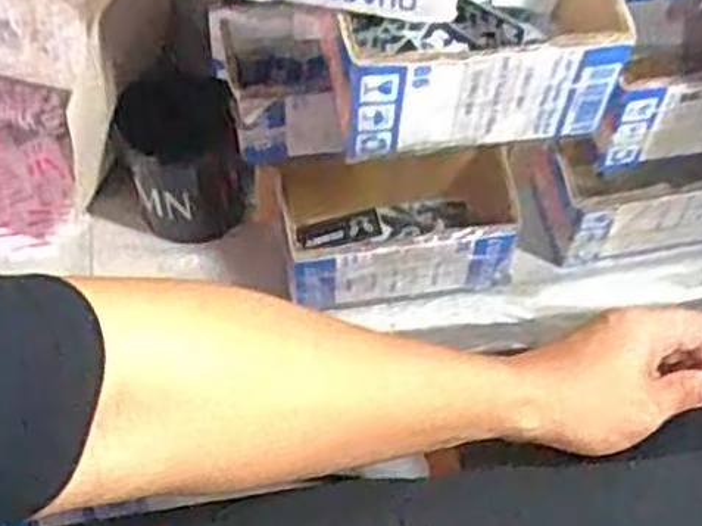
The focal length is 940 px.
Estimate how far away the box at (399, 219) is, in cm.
66.3
